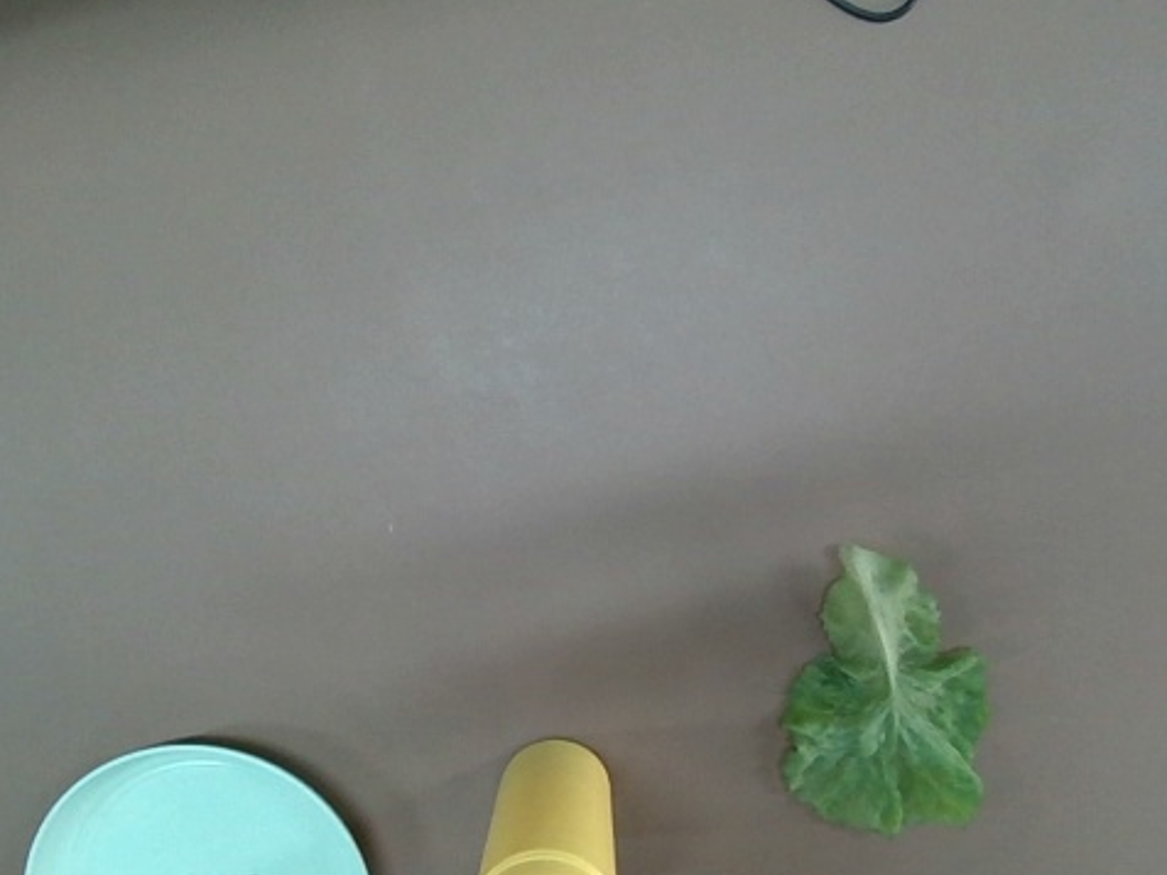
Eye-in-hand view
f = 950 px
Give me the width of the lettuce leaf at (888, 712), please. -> 109mm
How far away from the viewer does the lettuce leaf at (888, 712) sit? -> 521mm
